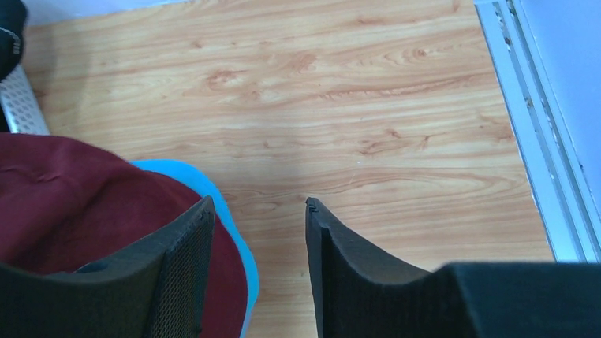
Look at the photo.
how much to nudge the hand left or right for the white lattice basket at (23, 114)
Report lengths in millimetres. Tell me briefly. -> Probably 324 mm left.
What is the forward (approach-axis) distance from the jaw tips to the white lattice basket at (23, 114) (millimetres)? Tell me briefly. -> Approximately 249 mm.
